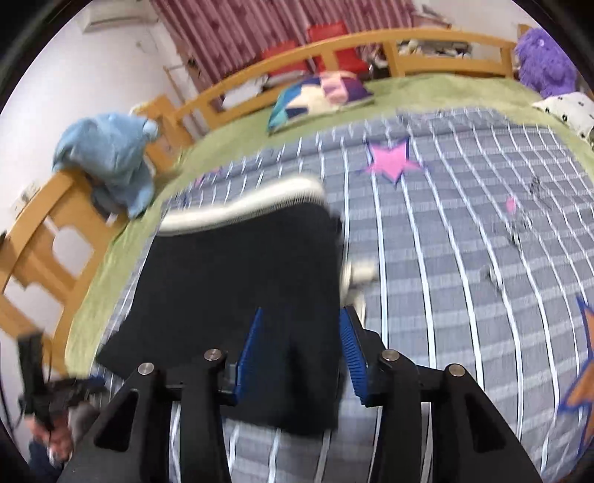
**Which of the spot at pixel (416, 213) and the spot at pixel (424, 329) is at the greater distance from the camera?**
The spot at pixel (416, 213)

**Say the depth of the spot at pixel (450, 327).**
6.5 inches

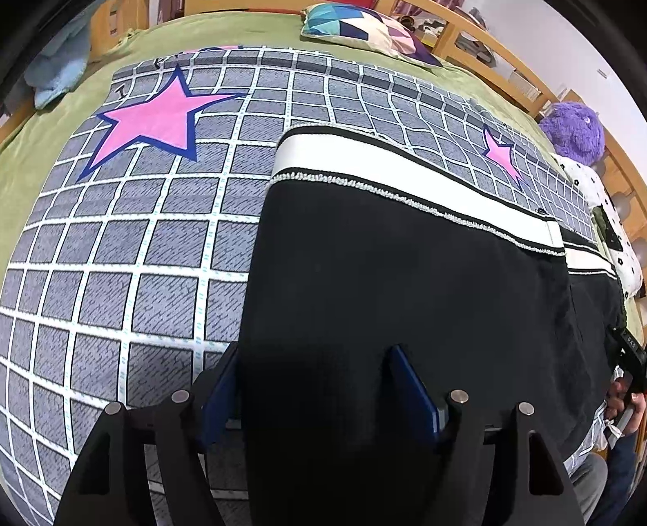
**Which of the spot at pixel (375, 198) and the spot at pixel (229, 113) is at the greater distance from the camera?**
The spot at pixel (229, 113)

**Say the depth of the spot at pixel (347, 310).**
4.5 inches

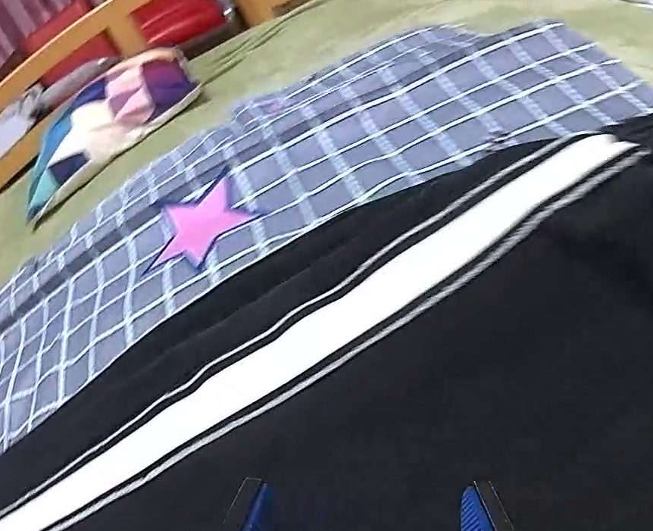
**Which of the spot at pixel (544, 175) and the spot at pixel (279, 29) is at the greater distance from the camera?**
The spot at pixel (279, 29)

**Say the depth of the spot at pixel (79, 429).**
11.0 inches

